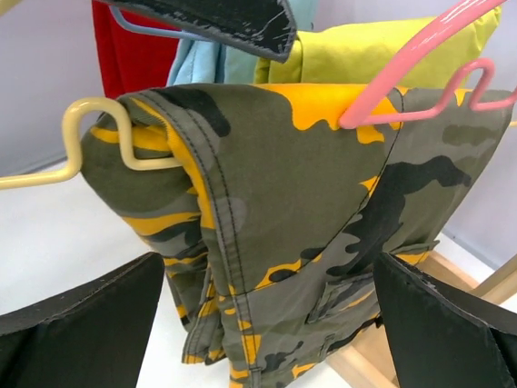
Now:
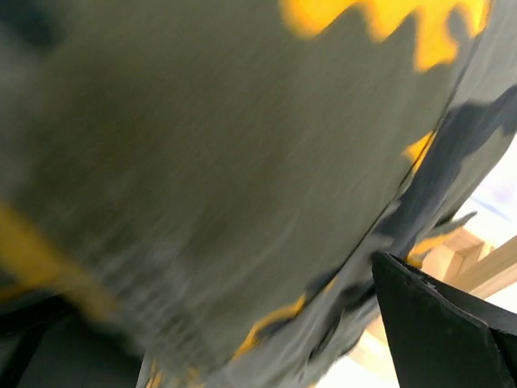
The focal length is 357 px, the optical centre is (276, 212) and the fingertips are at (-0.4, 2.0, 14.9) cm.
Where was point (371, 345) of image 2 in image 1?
[356, 364]
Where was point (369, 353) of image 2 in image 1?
[355, 371]
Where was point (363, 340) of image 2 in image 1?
[350, 355]
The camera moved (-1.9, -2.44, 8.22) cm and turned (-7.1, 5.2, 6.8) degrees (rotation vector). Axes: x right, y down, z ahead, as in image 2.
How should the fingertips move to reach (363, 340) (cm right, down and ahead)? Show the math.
In image 1: (350, 355)
Lens distortion: small
With the camera's turn undone = (350, 355) rotated by (7.1, -5.2, -6.8) degrees = (327, 297)
Parallax in y = 297 − 340 = -43 px
Pixels from centre = 297 − 212 = 85 px
Depth = (focal length × move down − pixels from centre × move ahead) / parallax = (357 × (-2.44) − 85 × 8.22) / (-43) = (-871.08 − 698.7) / (-43) = -1569.78 / (-43) = 36.5 cm
Right of the camera ≈ 9.0 cm
Down from the camera ≈ 13.2 cm
Offset = (right, down, depth) − fingertips = (9.0, 13.2, 36.5) − (-0.4, 2.0, 14.9) = (9.4, 11.2, 21.6) cm
Between the fingers? no
